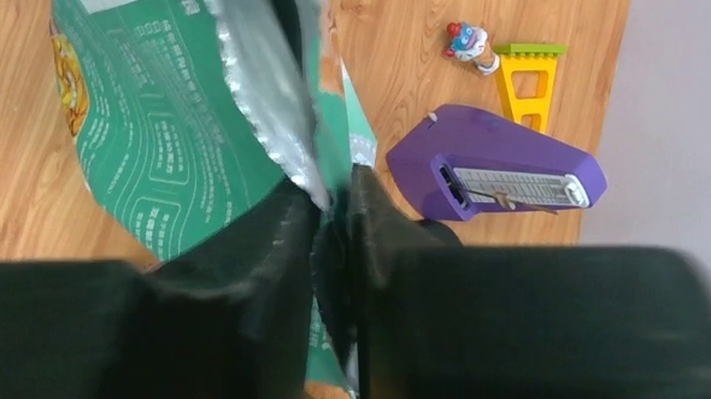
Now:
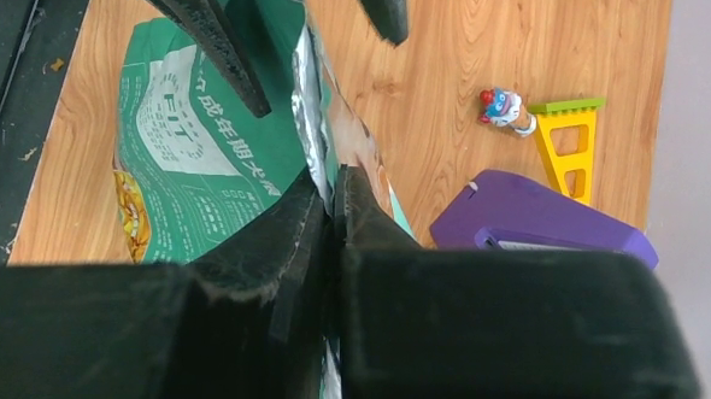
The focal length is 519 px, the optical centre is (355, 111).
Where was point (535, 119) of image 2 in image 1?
[499, 59]
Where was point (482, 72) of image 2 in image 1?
[451, 7]
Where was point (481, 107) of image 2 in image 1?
[447, 40]
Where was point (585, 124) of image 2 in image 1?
[545, 71]
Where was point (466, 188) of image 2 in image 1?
[426, 119]
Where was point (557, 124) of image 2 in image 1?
[519, 67]
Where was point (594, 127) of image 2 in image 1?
[554, 75]
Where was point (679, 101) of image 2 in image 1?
[635, 60]
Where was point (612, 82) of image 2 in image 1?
[575, 34]
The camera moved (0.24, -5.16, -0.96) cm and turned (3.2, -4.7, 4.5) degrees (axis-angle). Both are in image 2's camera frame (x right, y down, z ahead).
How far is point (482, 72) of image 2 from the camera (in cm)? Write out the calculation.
Same point in image 1: (451, 7)
Lens distortion: small
Corrected for the turn = (451, 7) rotated by (-3.2, 4.7, -4.5) degrees = (487, 26)
Disparity in y = 26 - 72 = -46 px
Pixels from centre = 26 - 111 = -85 px
Depth = (focal length * move down - pixels from centre * move ahead) / disparity = (519 * (-5.16) - (-85) * (-0.96)) / (-46) = (-2678.04 - 81.6) / (-46) = -2759.64 / (-46) = 60.0 cm
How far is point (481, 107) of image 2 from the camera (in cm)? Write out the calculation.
Same point in image 1: (447, 40)
Lens distortion: small
Corrected for the turn = (447, 40) rotated by (-3.2, 4.7, -4.5) degrees = (486, 60)
Disparity in y = 60 - 107 = -47 px
Pixels from centre = 60 - 111 = -51 px
Depth = (focal length * move down - pixels from centre * move ahead) / disparity = (519 * (-5.16) - (-51) * (-0.96)) / (-47) = (-2678.04 - 48.96) / (-47) = -2727 / (-47) = 58.0 cm
